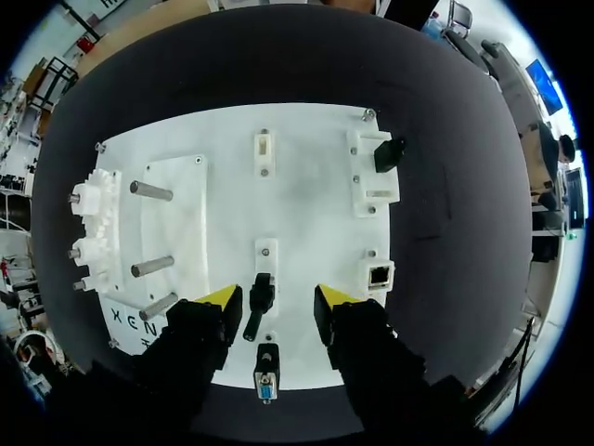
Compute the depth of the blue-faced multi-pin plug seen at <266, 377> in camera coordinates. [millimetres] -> 91
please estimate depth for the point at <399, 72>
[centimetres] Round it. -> 15
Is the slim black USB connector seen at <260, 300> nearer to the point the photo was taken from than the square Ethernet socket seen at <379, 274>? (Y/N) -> Y
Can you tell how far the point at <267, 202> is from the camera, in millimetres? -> 138
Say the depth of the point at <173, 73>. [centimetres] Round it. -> 15
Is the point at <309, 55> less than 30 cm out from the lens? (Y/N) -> Y
